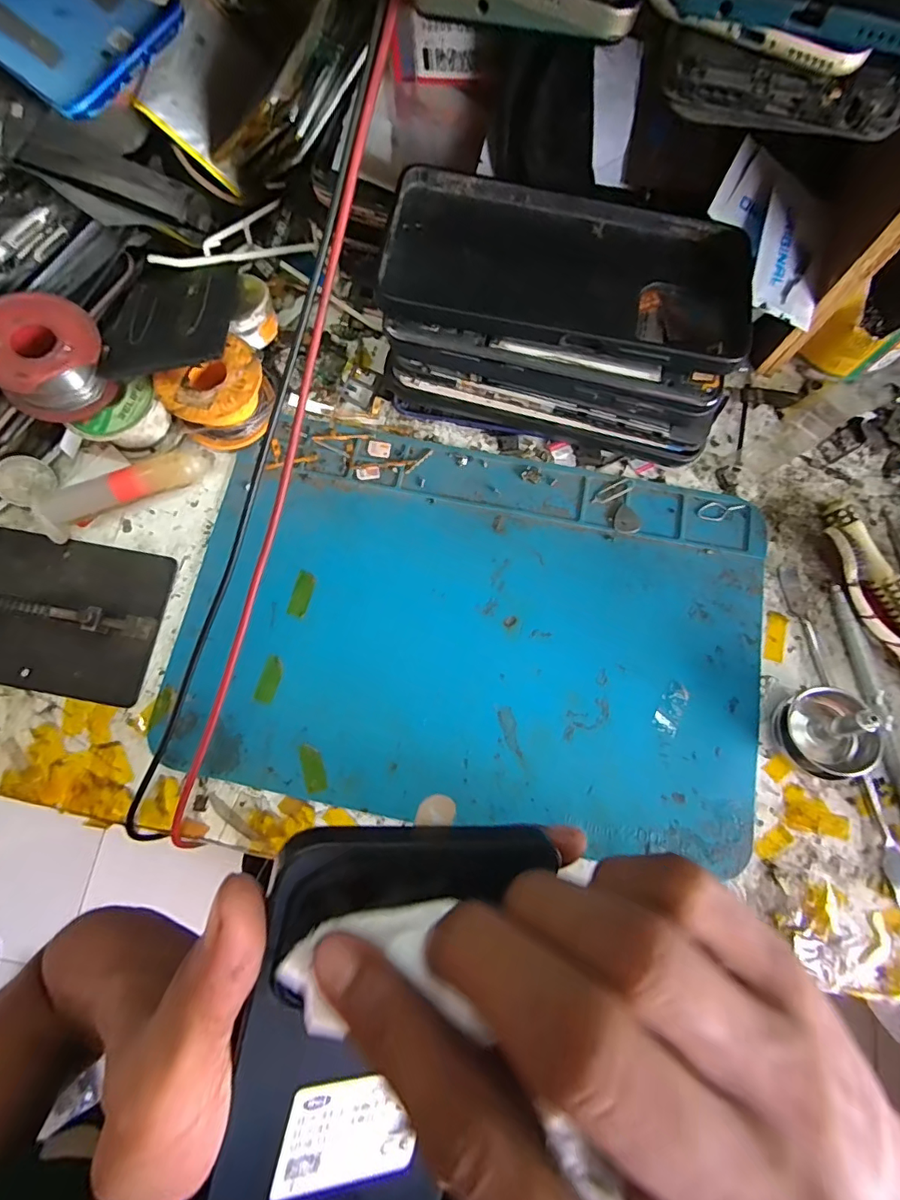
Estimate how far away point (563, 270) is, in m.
0.218
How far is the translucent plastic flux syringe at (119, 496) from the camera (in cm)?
26.5
